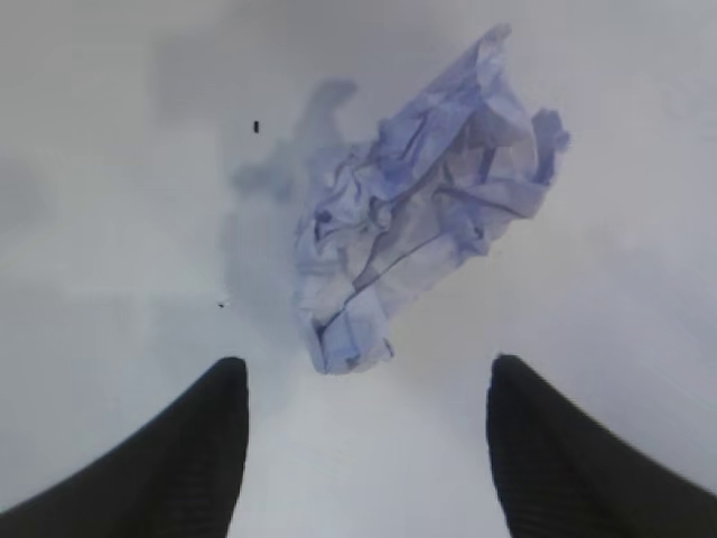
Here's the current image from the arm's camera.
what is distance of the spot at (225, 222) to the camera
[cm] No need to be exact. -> 20
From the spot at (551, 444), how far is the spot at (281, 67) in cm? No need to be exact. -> 16
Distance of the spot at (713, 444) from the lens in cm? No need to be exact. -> 22
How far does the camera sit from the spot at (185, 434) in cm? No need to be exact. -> 9
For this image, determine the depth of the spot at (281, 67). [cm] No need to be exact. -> 20
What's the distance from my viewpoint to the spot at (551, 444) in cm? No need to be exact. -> 9
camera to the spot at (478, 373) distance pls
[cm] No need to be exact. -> 21
